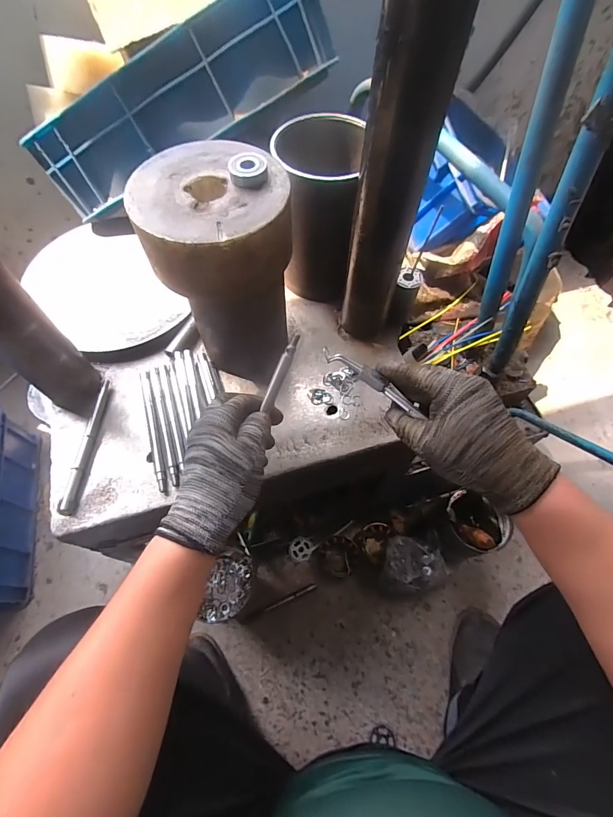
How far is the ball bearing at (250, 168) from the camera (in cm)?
34.6
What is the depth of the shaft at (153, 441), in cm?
46.4
